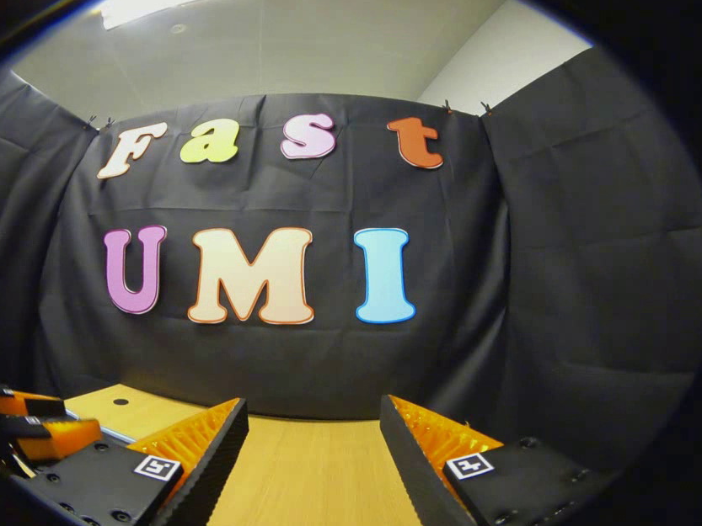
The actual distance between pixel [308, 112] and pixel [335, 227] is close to 523 mm.
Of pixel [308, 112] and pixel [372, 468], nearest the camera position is pixel [372, 468].
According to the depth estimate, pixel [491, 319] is 789 mm from the camera.
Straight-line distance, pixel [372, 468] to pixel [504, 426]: 557 mm.
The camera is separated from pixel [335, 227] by 757 mm.
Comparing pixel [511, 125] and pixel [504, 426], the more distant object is pixel [511, 125].
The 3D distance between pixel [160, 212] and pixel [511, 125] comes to 1326 mm.
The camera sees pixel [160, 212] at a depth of 670 mm.
